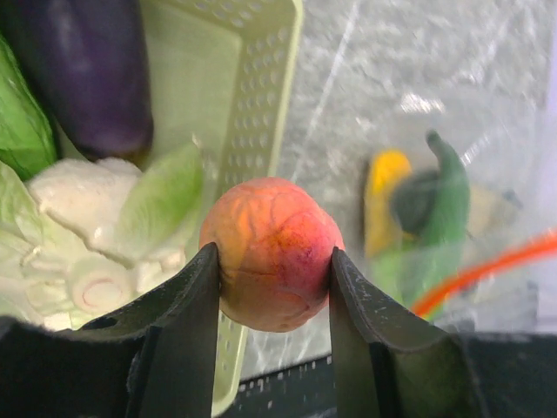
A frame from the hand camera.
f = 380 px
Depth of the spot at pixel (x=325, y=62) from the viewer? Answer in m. 0.361 meters
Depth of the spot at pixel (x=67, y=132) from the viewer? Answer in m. 0.234 meters
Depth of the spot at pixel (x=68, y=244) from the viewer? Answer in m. 0.200 meters
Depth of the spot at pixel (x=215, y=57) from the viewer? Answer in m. 0.306 meters
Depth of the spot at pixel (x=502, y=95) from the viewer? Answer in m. 0.510 meters
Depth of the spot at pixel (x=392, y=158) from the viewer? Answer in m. 0.384 meters
